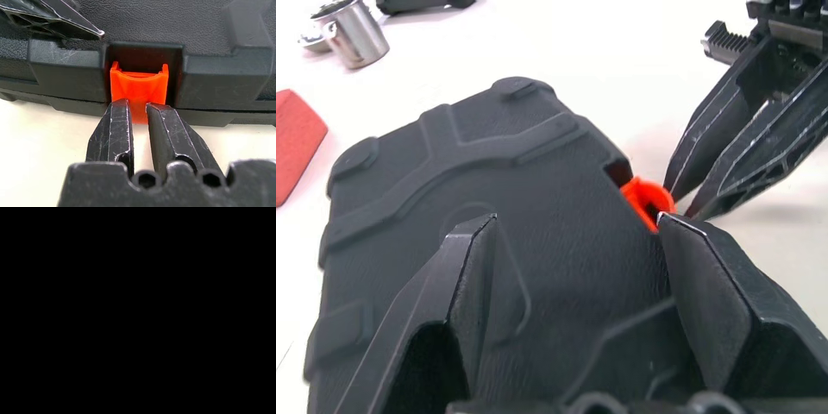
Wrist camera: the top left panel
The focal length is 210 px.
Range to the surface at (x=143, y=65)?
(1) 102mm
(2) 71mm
1

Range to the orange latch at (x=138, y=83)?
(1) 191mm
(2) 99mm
2

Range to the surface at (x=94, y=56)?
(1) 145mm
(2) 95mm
2

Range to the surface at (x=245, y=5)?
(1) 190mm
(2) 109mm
2

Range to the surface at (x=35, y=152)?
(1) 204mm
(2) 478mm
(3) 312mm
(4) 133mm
4

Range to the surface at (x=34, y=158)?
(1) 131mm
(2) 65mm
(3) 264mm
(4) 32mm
1

